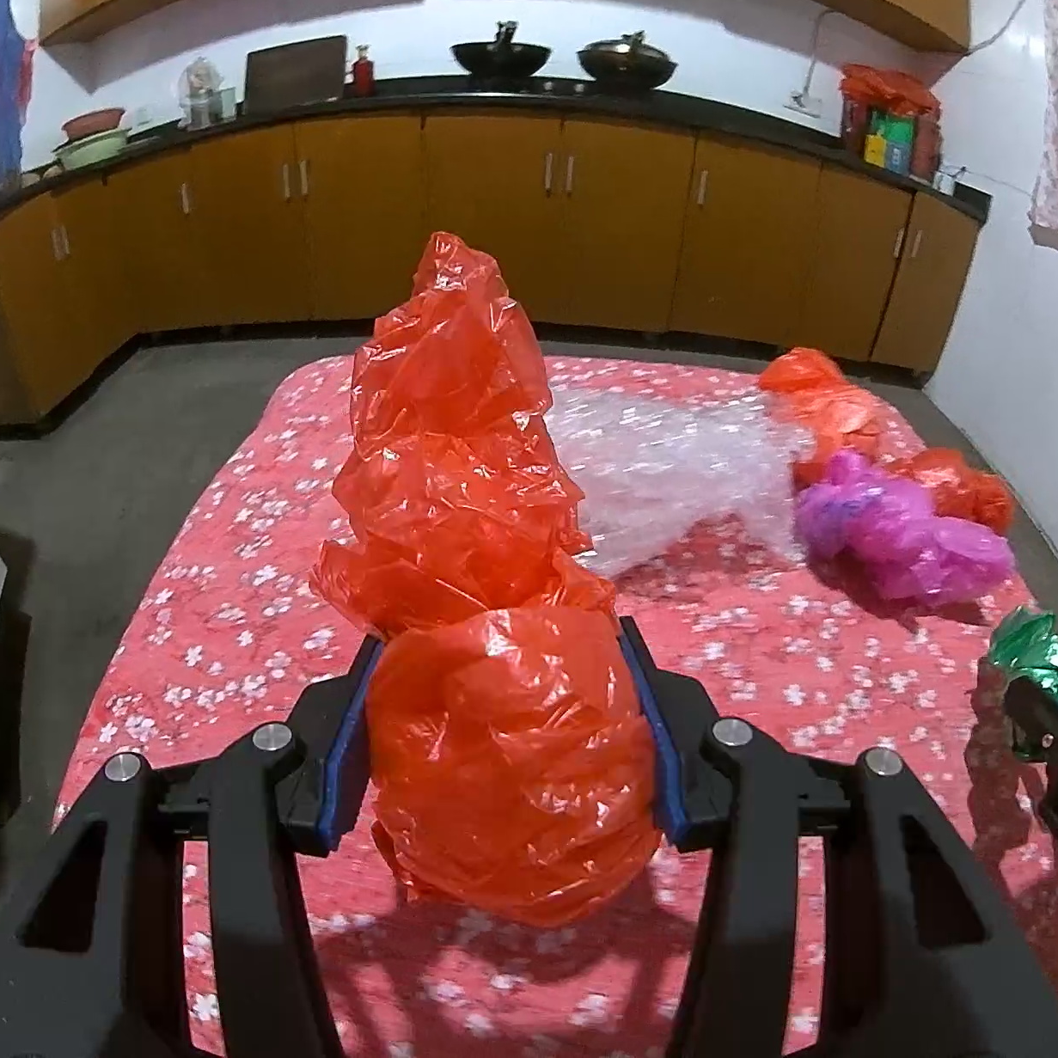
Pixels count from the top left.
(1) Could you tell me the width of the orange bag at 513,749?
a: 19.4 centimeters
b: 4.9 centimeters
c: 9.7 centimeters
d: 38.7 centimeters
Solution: b
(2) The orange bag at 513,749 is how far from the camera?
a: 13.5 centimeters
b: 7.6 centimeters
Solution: b
